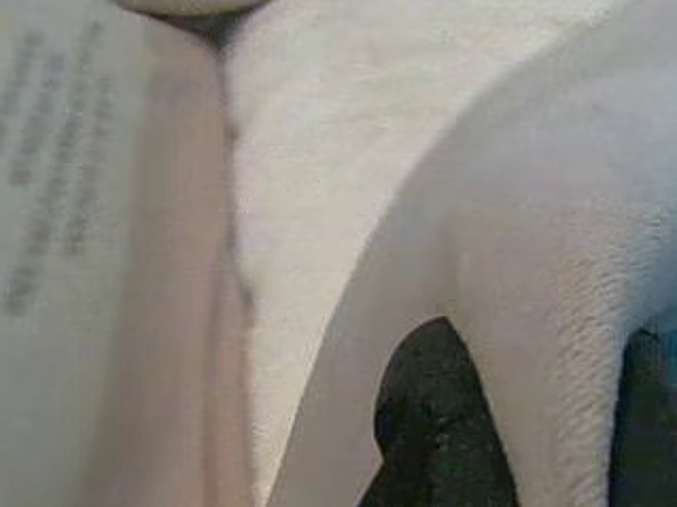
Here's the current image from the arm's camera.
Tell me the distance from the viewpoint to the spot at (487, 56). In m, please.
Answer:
0.636
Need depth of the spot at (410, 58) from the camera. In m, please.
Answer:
0.706
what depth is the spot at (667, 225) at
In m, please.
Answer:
0.086
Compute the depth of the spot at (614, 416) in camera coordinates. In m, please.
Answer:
0.069
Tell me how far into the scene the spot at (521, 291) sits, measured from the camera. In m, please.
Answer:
0.078
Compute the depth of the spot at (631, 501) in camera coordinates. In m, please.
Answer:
0.062
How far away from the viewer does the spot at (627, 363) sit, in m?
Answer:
0.072
